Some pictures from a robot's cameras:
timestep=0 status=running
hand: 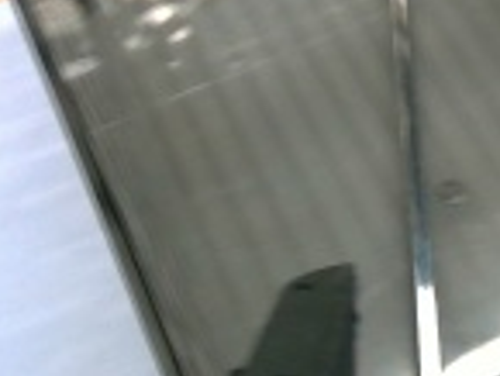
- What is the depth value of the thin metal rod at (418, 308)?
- 0.190 metres or so.
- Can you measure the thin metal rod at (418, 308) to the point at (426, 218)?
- Around 0.027 metres.
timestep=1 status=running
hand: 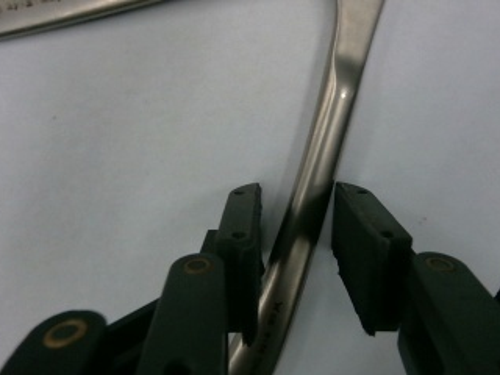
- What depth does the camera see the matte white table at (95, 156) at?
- Its depth is about 0.108 metres.
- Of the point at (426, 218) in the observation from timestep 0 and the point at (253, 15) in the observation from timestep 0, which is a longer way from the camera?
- The point at (253, 15) in the observation from timestep 0 is the more distant one.
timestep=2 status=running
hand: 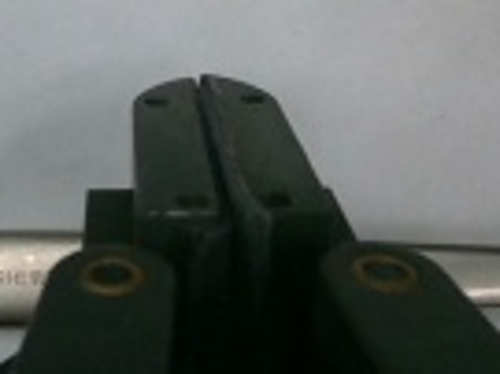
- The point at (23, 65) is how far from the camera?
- Depth: 0.113 metres.
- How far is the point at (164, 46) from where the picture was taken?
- Roughly 0.116 metres from the viewpoint.
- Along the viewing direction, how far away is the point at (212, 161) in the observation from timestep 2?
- Looks like 0.084 metres.
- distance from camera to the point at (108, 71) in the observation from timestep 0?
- It's about 0.249 metres away.
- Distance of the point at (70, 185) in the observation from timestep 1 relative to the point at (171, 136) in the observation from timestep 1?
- Around 0.036 metres.
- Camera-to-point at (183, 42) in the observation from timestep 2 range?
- It's about 0.117 metres away.
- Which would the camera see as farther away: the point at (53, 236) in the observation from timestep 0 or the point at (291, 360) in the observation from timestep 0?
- The point at (53, 236) in the observation from timestep 0 is more distant.
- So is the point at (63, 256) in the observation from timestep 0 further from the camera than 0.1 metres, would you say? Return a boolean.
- True
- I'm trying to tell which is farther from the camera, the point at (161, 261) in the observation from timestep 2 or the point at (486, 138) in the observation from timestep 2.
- The point at (486, 138) in the observation from timestep 2 is the more distant one.
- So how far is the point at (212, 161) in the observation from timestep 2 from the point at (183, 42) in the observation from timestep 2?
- Approximately 0.038 metres.
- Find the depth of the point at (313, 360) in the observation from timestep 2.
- 0.075 metres or so.
